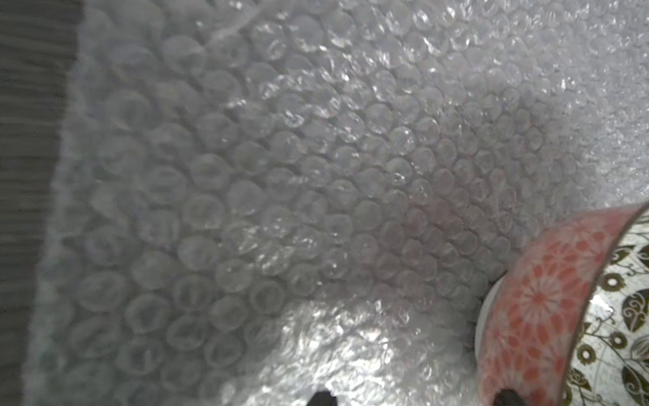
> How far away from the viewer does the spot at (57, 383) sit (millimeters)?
101 mm
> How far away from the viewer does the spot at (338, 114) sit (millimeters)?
114 mm
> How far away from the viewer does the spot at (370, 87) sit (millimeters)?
116 mm
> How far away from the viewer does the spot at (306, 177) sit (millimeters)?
114 mm
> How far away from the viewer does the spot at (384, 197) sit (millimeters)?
122 mm
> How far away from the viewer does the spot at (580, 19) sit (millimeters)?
146 mm
